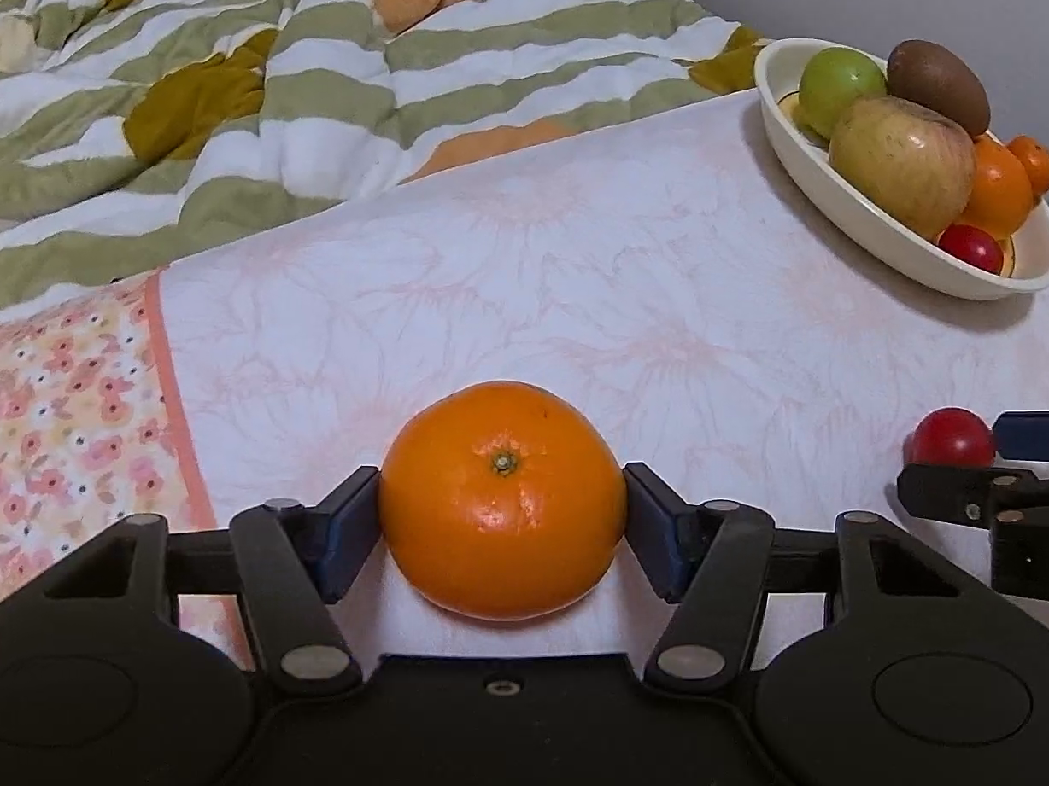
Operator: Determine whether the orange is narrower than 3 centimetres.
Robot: No
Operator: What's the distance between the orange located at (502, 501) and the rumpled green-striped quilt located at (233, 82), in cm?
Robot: Approx. 55.2 centimetres
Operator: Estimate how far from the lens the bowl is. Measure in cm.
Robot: Approx. 23.9 centimetres
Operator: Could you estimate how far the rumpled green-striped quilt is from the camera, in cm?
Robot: Approx. 53.1 centimetres
